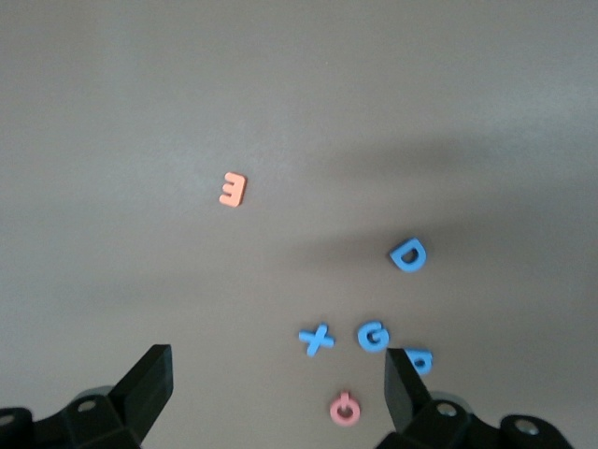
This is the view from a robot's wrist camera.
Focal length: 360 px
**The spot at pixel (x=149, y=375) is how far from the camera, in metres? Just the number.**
0.128

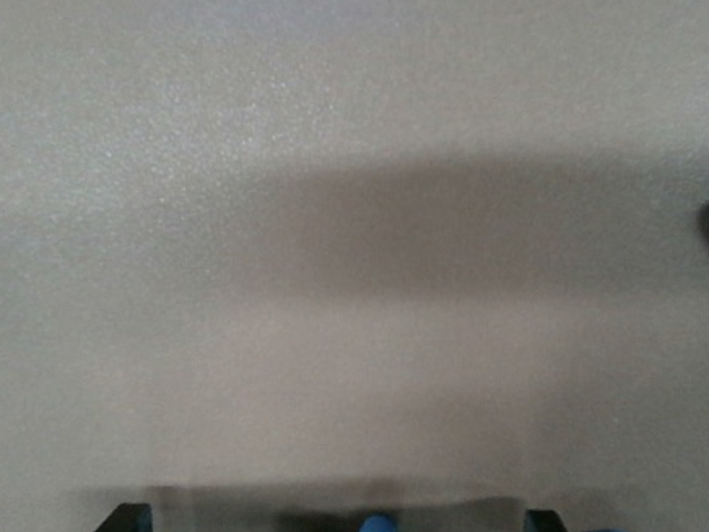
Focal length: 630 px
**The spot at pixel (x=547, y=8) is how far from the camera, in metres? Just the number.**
0.136

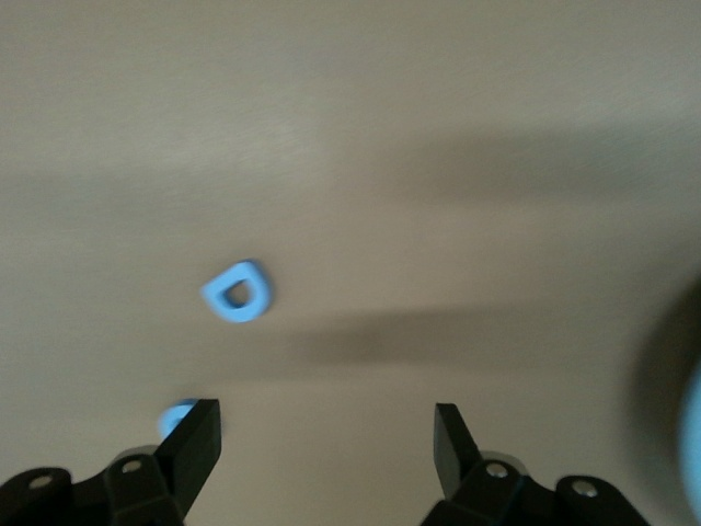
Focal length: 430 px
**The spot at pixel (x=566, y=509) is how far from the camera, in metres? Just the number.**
0.096

